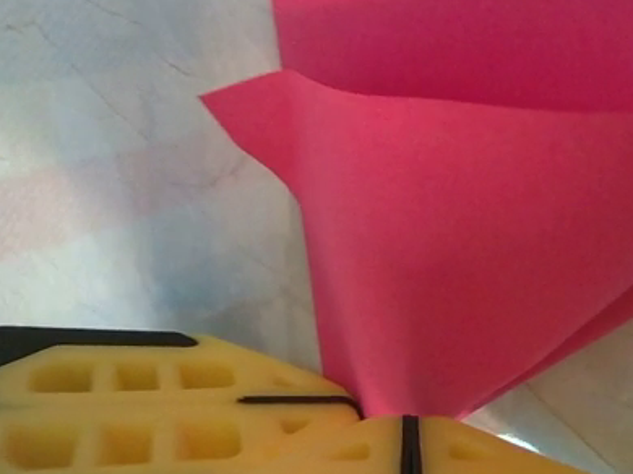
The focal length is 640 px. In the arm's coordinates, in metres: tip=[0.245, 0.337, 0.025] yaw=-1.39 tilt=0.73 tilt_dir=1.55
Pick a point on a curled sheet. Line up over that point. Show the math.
Curled sheet: at (572, 142)
Spot straight below the gripper: (453, 415)
Offset right in the image: about 0.018 m
Offset up in the image: about 0.047 m
Image right, in the arm's axes = (cos(yaw), sin(yaw)) = (cos(-1.39), sin(-1.39)) = (0.180, -0.984)
Image up, in the arm's axes = (-sin(yaw), cos(yaw)) = (0.984, 0.180)
Move = offset right * image right + offset up * image up = 0.018 * (0.180, -0.984) + 0.047 * (0.984, 0.180) = (0.049, -0.009) m
Target = tip + move = (0.245, 0.337) + (0.049, -0.009) = (0.294, 0.328) m
Distance to move = sqrt(0.049^2 + (-0.009)^2) = 0.050 m
Lined up already (within 0.02 m)? 0.050 >= 0.02, so no
